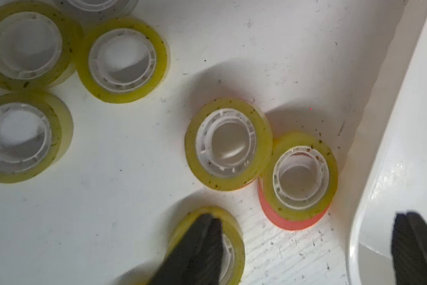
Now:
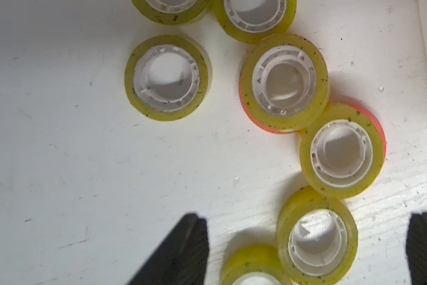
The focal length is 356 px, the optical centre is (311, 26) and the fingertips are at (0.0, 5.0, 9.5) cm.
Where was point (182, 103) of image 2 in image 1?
[36, 160]
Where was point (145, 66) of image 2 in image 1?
out of view
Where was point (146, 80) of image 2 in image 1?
out of view
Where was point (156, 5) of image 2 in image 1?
[6, 70]
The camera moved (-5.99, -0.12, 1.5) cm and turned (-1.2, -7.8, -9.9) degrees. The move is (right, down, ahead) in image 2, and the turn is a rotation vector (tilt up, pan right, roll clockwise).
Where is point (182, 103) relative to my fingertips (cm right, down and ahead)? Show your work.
Same point in image 1: (36, 160)
Lens distortion: small
Without the rotation = (36, 160) rotated by (1.2, 7.8, 9.9) degrees = (92, 99)
Parallax in x = 92 - 182 = -90 px
Pixels from centre = 92 - 311 = -219 px
Depth = (focal length * move right - pixels from centre * move ahead) / parallax = (356 * (-5.99) - (-219) * 1.5) / (-90) = (-2132.44 - (-328.5)) / (-90) = -1803.94 / (-90) = 20.0 cm
Right of the camera ~ -7.3 cm
Down from the camera ~ 4.1 cm
From the fingertips = (right, down, depth) - fingertips = (-7.3, 4.1, 20.0) - (0.0, 5.0, 9.5) = (-7.3, -0.9, 10.5) cm
Between the fingers? no
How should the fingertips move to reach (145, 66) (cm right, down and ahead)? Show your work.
Same point in image 1: out of view, so can't triangulate
Depth by eye ~ 20.4 cm
Right of the camera = (x - centre x) * depth / focal length = (145 - 311) * 20.4 / 356 = -9.5 cm
Down from the camera = (y - centre y) * depth / focal length = (66 - 26) * 20.4 / 356 = 2.3 cm
From the fingertips = (right, down, depth) - fingertips = (-9.5, 2.3, 20.4) - (0.0, 5.0, 9.5) = (-9.5, -2.7, 10.9) cm
Between the fingers? no
